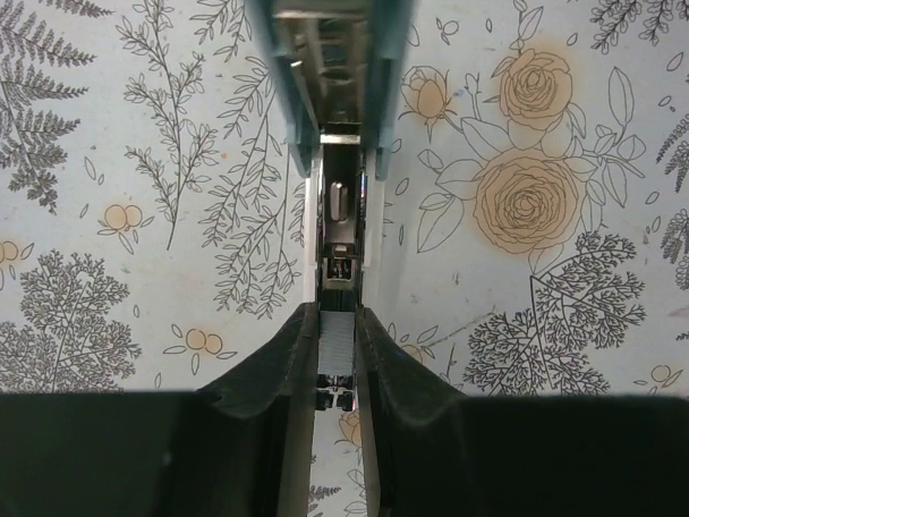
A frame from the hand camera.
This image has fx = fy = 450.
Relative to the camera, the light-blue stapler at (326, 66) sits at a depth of 9.5 centimetres.
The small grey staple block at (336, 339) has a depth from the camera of 15.8 centimetres.
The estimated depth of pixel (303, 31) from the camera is 8.2 centimetres.
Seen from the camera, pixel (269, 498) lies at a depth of 5.9 centimetres.
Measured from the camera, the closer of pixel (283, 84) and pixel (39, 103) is pixel (283, 84).
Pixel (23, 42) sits 17.1 centimetres from the camera.
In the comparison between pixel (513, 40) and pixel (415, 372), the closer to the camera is pixel (415, 372).
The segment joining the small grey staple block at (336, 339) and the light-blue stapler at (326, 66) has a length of 9.4 centimetres.
